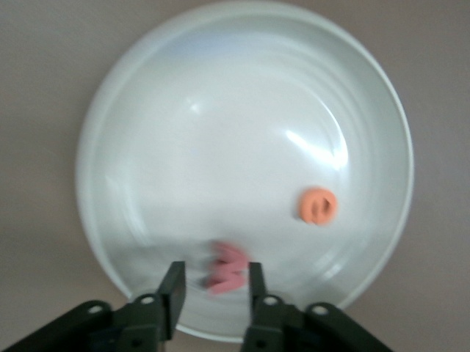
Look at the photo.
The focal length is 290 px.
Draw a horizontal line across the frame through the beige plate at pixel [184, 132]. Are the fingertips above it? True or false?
False.
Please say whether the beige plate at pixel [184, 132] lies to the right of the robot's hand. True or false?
False.
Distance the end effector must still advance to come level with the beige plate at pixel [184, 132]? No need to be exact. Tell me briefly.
Something like 2 cm.
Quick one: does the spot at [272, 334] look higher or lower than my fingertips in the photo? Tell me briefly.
The spot at [272, 334] is lower in the photo.
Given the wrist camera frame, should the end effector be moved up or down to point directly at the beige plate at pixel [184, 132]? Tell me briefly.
Up, in the image.
